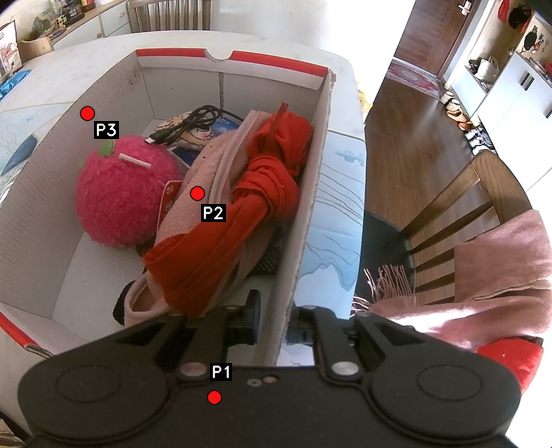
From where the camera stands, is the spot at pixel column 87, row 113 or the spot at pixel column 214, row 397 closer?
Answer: The spot at pixel column 214, row 397.
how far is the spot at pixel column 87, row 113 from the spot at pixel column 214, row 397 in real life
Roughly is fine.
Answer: Roughly 0.26 meters.
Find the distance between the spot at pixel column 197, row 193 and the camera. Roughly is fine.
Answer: Roughly 0.17 meters.
